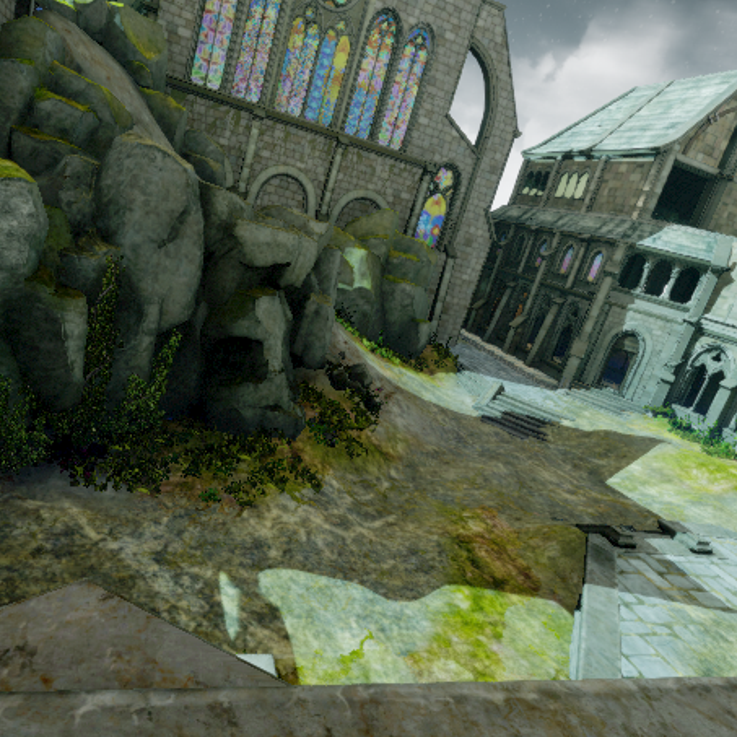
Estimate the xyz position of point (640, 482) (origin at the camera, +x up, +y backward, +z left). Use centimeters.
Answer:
(-438, -2222, -1050)

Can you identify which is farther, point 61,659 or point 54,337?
point 54,337

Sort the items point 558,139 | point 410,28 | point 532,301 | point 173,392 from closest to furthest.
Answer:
point 173,392
point 410,28
point 532,301
point 558,139

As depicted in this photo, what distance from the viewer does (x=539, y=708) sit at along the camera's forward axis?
7.10 feet

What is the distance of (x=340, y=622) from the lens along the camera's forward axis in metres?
11.0

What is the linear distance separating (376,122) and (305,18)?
659 cm

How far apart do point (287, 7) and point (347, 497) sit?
81.7 feet

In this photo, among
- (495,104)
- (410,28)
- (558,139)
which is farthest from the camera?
(558,139)

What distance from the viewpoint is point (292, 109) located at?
65237 millimetres

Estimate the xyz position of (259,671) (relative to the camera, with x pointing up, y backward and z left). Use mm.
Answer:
(-1063, -1878, 398)

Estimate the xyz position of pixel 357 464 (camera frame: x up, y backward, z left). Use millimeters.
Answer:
(-3204, -18006, 504)

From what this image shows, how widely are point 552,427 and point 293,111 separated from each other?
169ft

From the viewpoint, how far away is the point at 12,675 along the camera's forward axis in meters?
1.54

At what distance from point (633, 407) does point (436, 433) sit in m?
14.9

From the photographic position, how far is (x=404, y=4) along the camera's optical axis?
27778 millimetres

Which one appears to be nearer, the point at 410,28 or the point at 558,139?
the point at 410,28

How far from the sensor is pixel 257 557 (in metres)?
12.2

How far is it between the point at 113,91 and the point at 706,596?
24748 mm

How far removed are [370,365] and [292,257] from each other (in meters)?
8.70

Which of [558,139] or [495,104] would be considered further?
[558,139]

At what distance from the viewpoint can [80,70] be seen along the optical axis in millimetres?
17554

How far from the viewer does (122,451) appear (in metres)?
13.6

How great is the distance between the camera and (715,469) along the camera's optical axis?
75.3 ft
